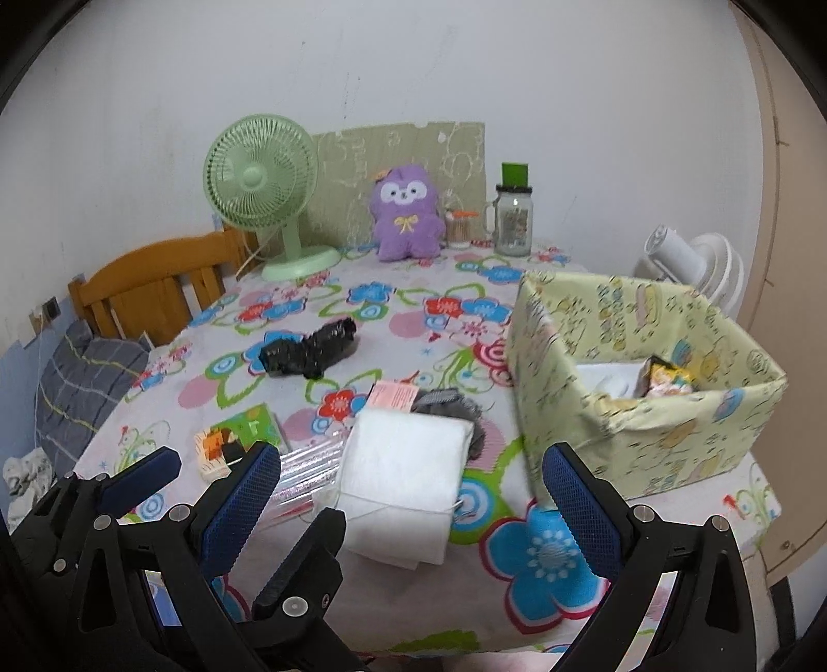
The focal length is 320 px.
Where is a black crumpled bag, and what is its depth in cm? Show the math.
Location: (307, 349)
Edge pixels: (305, 335), (319, 379)
Span in pixels = √((319 − 305)² + (379 − 335)²) = 46 px
Real span ≈ 4.7 cm
Distance from the camera = focal length × real span ÷ span in pixels = 320 × 4.7 ÷ 46 = 32.7 cm
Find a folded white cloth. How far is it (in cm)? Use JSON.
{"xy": [402, 481], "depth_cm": 16.3}
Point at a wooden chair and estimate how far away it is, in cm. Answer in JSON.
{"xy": [149, 290], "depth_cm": 71.9}
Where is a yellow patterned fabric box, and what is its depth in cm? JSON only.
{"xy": [667, 414], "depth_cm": 10.8}
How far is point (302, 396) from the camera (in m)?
0.286
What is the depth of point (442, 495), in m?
0.159
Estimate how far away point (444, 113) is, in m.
0.541
